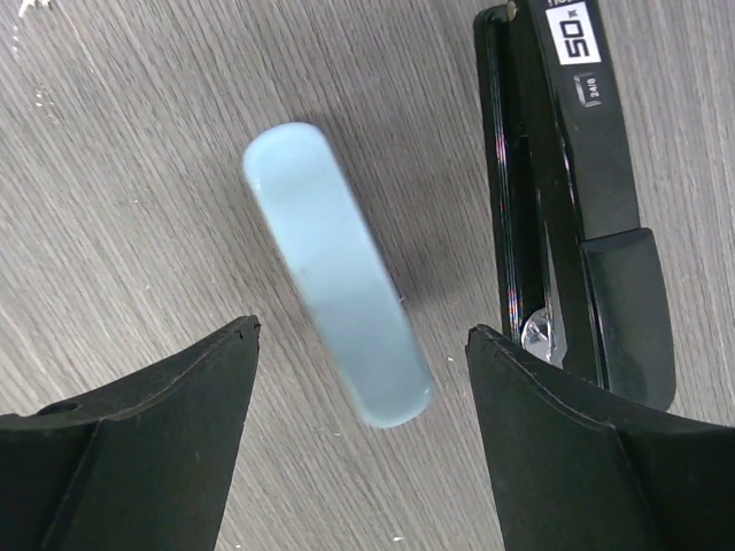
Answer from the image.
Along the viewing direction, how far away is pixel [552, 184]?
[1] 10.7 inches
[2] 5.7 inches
2
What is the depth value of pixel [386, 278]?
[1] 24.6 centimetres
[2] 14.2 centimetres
2
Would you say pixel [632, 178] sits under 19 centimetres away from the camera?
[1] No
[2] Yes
2
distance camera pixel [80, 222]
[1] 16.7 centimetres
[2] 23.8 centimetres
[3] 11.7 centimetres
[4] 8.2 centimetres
1
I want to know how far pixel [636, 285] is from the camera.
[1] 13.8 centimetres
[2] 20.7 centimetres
1
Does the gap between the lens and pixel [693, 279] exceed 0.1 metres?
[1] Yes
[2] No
1
